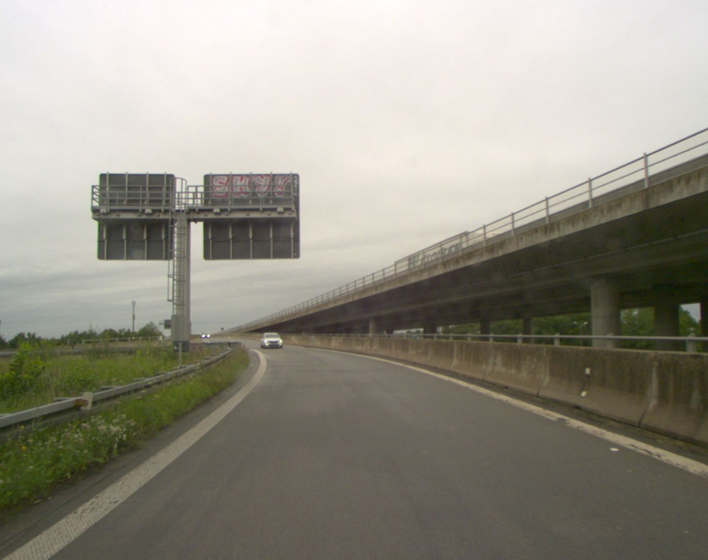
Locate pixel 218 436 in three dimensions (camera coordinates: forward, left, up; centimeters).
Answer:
(770, 226, -261)

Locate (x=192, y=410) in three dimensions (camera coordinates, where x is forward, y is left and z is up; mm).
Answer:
(9618, 3335, -2719)

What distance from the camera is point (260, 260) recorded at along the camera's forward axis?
23.8 metres

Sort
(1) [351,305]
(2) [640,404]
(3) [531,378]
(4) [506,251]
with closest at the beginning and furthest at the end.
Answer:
(2) [640,404], (3) [531,378], (4) [506,251], (1) [351,305]

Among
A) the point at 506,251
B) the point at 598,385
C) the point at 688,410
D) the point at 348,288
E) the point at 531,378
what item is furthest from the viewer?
the point at 348,288

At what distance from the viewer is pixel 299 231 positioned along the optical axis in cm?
2405

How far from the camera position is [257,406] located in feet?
34.6

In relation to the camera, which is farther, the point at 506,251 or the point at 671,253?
the point at 506,251

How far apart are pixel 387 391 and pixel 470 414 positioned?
3.91 m

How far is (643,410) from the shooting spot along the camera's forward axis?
20.0 feet

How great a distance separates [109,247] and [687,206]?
77.9ft

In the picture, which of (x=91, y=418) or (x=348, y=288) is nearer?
(x=91, y=418)

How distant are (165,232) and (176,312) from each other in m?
4.18

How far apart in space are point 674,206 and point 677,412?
10.7 meters

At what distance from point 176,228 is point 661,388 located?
20565mm

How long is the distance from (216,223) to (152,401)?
51.9ft

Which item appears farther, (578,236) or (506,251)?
(506,251)

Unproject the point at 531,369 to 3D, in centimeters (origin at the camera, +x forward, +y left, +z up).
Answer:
(950, -363, -185)

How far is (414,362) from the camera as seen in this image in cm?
1969

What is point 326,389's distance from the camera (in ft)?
43.1

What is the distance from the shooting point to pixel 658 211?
14.3 meters

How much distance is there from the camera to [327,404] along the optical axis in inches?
415

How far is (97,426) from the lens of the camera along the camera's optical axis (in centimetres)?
650
